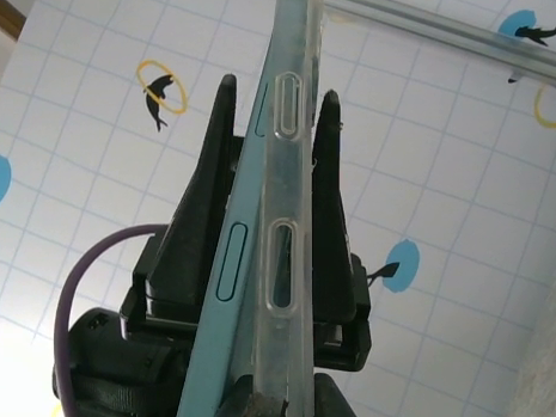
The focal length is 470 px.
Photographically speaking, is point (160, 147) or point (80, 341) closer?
point (80, 341)

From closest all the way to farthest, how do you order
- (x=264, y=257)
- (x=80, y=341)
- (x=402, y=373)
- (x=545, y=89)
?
(x=264, y=257)
(x=80, y=341)
(x=402, y=373)
(x=545, y=89)

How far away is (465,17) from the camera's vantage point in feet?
2.388

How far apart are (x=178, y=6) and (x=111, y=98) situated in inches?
7.62

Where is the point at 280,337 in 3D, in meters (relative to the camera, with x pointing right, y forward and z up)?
(0.000, 0.086, -0.024)

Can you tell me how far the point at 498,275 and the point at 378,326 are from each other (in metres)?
0.200

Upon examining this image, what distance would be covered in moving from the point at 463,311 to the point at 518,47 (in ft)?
1.368

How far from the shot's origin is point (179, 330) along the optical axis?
182mm

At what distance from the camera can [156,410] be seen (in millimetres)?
239

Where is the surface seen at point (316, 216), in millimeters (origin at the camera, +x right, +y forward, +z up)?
(14, 169, -3)

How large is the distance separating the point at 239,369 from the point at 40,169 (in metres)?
0.798

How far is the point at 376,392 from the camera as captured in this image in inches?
27.65

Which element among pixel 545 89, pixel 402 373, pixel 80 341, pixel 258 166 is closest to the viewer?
pixel 258 166

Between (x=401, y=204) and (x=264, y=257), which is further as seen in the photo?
(x=401, y=204)

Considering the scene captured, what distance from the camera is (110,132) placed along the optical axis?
788 mm

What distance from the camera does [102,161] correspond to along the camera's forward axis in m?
0.783

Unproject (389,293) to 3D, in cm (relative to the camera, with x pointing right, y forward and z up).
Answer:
(17.2, 72.2, -13.2)

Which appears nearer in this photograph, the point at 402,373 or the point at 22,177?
the point at 402,373

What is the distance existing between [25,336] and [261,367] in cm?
81.0

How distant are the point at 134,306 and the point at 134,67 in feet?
2.297

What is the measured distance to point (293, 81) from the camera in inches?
4.39

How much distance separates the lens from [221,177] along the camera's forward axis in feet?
0.538

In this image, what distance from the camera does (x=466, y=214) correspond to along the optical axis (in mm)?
730
